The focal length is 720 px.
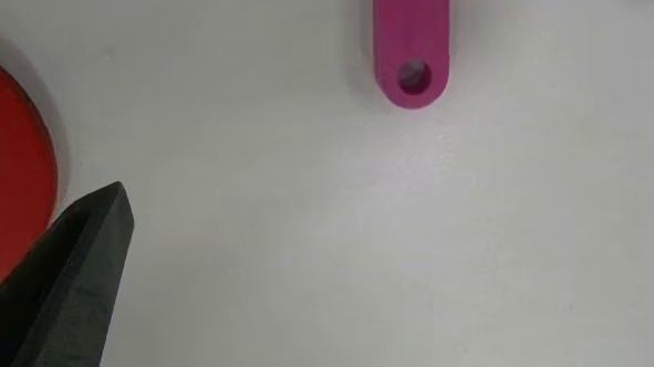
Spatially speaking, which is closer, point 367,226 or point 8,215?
point 8,215

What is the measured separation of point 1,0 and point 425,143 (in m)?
0.110

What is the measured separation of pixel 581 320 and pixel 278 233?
102 mm

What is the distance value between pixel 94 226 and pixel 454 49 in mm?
113

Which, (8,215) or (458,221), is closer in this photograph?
(8,215)

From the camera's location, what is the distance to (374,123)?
0.631 feet

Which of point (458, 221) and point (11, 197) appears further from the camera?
point (458, 221)

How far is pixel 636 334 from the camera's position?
228 millimetres

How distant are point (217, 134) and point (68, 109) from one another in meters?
0.037

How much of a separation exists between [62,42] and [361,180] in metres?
0.083

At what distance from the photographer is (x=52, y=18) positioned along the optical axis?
0.175 m

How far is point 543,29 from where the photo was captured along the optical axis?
0.188 meters

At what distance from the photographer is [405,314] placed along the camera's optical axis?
0.707 ft

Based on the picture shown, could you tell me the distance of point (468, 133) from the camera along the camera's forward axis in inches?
7.72

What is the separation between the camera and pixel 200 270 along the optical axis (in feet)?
0.665

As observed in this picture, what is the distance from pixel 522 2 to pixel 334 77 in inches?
2.04

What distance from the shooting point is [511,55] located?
0.189 m

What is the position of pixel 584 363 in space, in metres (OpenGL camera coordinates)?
(0.086, -0.060, -0.230)

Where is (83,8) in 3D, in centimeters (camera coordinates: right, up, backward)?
(-5.7, 4.1, -17.4)

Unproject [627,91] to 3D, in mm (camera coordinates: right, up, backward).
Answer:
(84, 25, -196)

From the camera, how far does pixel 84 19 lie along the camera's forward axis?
17.5 centimetres
